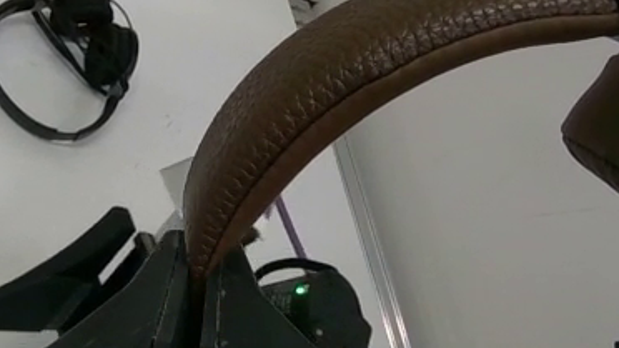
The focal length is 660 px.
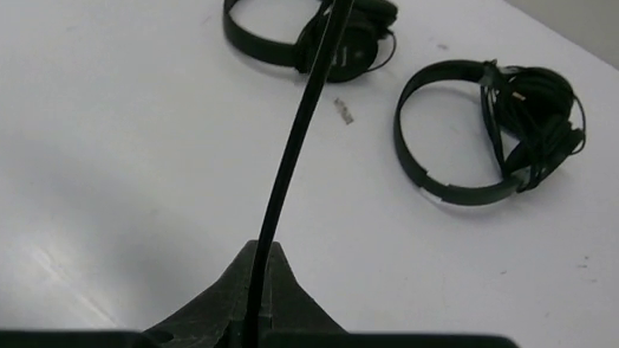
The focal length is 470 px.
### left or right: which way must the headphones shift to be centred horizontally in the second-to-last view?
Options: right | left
right

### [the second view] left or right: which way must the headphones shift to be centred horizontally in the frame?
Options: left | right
left

